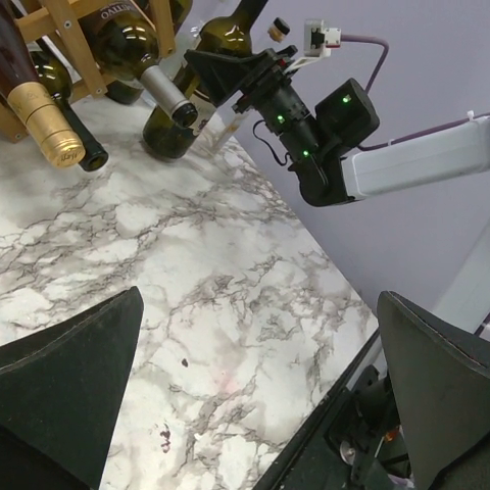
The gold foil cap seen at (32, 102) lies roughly 27.3 centimetres from the fingertips.
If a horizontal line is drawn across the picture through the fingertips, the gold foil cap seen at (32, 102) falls above it.
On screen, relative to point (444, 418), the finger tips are higher.
